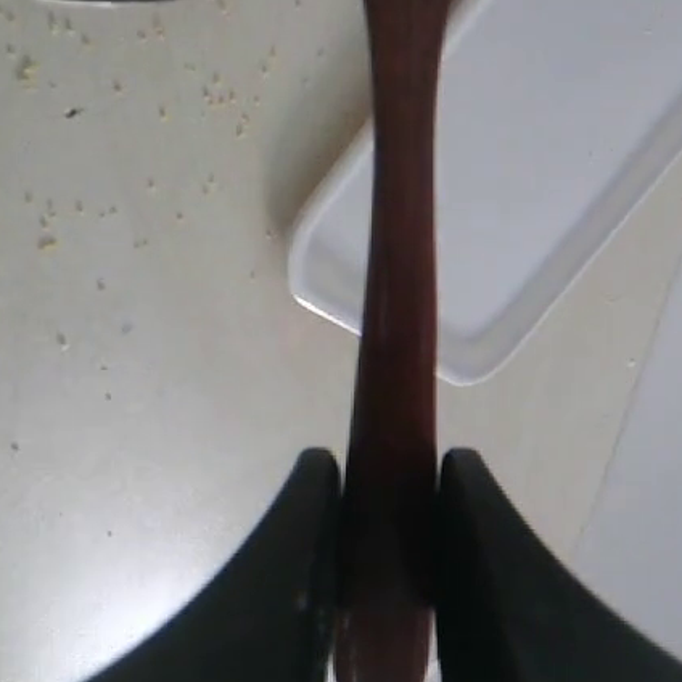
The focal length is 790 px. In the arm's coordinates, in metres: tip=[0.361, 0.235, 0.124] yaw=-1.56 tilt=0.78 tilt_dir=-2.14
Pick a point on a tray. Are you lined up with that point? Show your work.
Tray: pixel (592, 58)
Spot straight below the gripper: (37, 130)
Offset right in the image ≈ 0.216 m
Offset up in the image ≈ -0.043 m, after correcting for the viewing angle (in raw pixels, the point is above the landing spot)
Image right, in the arm's axes = (cos(yaw), sin(yaw)) = (cos(-1.56), sin(-1.56)) = (0.011, -1.000)
Image up, in the arm's axes = (-sin(yaw), cos(yaw)) = (1.000, 0.011)
Move = offset right × image right + offset up × image up = 0.216 × (0.011, -1.000) + (-0.043) × (1.000, 0.011) = (-0.041, -0.216) m
Goal = tip + move = (0.361, 0.235) + (-0.041, -0.216) = (0.320, 0.019) m
Distance to move = √((-0.041)² + (-0.216)²) = 0.220 m
Lined up (within 0.02 m)? 0.220 ≥ 0.02, so no
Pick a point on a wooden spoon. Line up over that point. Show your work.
Wooden spoon: pixel (385, 613)
Spot straight below the gripper: (37, 130)
Offset right in the image ≈ -0.012 m, after correcting for the viewing angle (in raw pixels, the point is right of the landing spot)
Offset up in the image ≈ 0.003 m
Image right, in the arm's axes = (cos(yaw), sin(yaw)) = (cos(-1.56), sin(-1.56)) = (0.011, -1.000)
Image up, in the arm's axes = (-sin(yaw), cos(yaw)) = (1.000, 0.011)
Move = offset right × image right + offset up × image up = -0.012 × (0.011, -1.000) + 0.003 × (1.000, 0.011) = (0.003, 0.012) m
Goal = tip + move = (0.361, 0.235) + (0.003, 0.012) = (0.364, 0.247) m
Distance to move = √(0.003² + 0.012²) = 0.012 m
Already lined up (within 0.02 m)? 0.012 < 0.02, so yes
